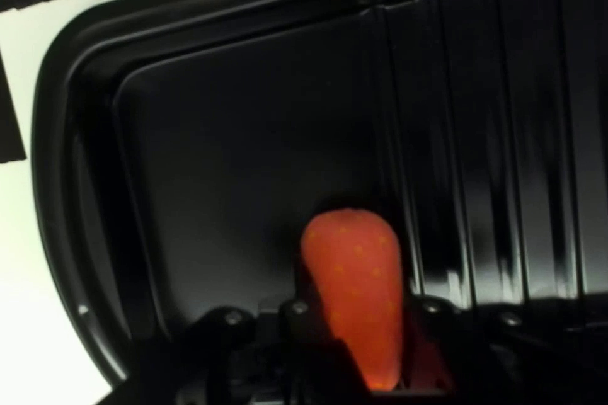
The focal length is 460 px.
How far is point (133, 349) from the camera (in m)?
0.185
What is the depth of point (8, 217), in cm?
20.5
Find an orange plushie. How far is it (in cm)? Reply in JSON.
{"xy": [349, 243], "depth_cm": 14.7}
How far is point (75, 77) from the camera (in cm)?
15.8
